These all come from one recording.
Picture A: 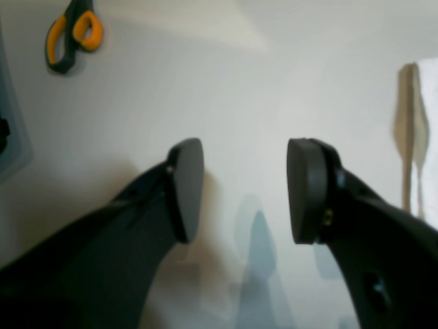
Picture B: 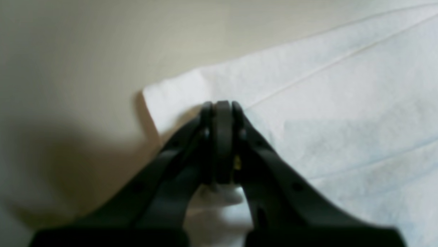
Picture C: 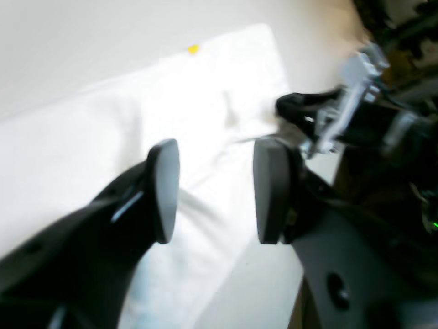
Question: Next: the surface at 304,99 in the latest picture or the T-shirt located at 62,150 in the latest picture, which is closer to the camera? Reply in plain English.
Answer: Going with the T-shirt located at 62,150 in the latest picture.

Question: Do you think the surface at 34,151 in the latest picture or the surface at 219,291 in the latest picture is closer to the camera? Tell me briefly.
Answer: Should be the surface at 34,151 in the latest picture.

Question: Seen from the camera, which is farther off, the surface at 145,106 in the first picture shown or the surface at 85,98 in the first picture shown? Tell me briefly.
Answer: Farther: the surface at 85,98 in the first picture shown

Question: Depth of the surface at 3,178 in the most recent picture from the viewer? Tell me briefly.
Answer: 0.146 m.

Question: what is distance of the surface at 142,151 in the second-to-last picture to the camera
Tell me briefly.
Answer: About 0.140 m from the camera.

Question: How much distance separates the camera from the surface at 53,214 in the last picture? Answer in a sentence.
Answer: The depth is 0.156 m.

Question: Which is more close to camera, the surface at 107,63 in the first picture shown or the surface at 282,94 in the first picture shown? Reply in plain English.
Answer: Should be the surface at 282,94 in the first picture shown.

